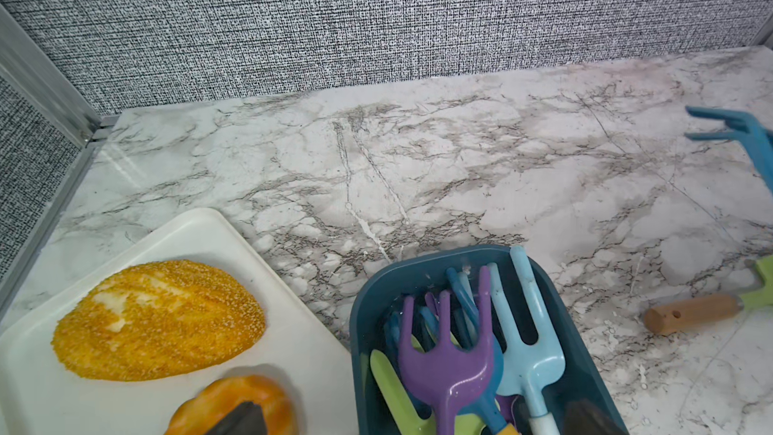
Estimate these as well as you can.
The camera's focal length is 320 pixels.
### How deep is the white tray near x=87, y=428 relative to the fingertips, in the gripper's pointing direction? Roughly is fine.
10 cm

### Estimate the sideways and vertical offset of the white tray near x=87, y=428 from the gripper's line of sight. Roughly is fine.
26 cm to the left and 16 cm down

